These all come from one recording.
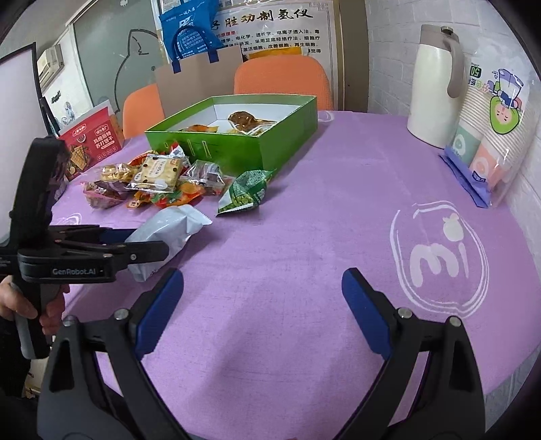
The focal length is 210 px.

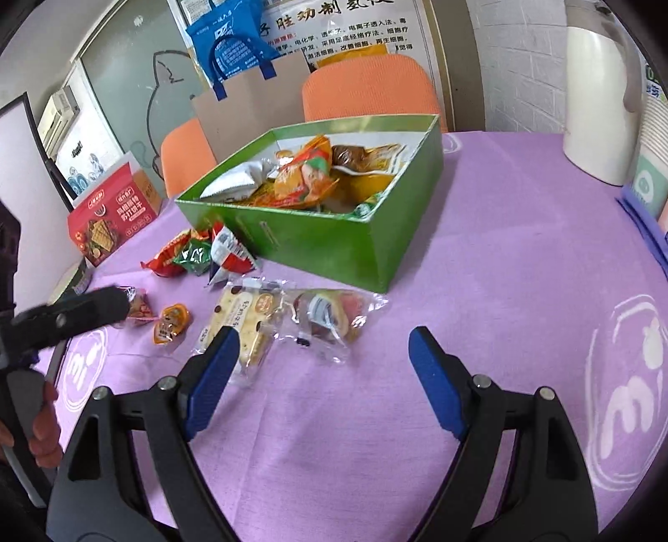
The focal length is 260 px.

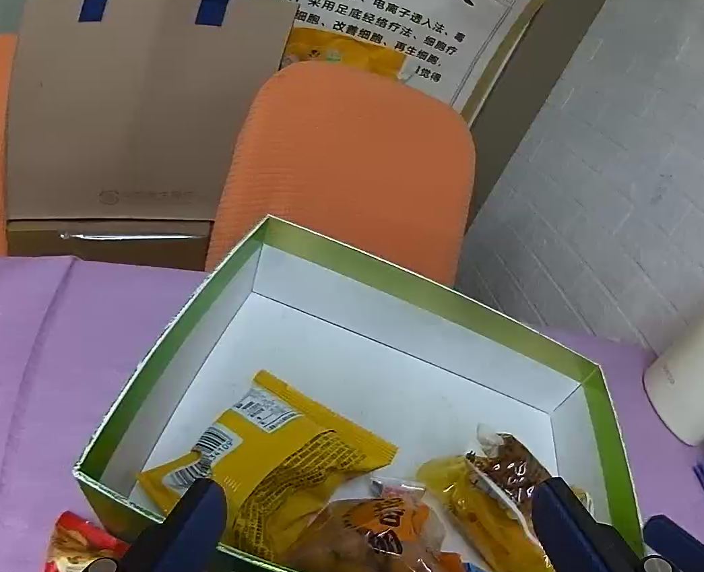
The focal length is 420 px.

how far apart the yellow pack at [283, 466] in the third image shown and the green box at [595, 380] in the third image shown It's about 245 mm.
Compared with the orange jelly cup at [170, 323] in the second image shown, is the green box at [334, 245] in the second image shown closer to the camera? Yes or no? Yes.
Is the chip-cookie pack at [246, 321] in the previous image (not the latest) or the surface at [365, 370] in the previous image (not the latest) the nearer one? I'd say the surface at [365, 370] in the previous image (not the latest).
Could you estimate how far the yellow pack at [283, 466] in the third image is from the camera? 165 mm from the camera.
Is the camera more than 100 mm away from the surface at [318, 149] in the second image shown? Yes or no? Yes.
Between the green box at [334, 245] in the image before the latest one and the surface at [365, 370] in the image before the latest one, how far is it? Best guess: 82 mm.
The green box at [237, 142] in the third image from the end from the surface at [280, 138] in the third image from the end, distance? approx 61 mm
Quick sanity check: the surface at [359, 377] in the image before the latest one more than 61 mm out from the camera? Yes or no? Yes.
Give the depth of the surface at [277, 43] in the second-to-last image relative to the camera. 697 mm or so.
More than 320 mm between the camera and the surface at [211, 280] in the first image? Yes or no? No.
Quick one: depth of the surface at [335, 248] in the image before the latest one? Depth: 170 mm.
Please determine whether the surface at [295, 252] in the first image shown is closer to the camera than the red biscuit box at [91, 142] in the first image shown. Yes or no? Yes.
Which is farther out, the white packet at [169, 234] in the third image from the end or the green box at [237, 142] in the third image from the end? Looks like the green box.
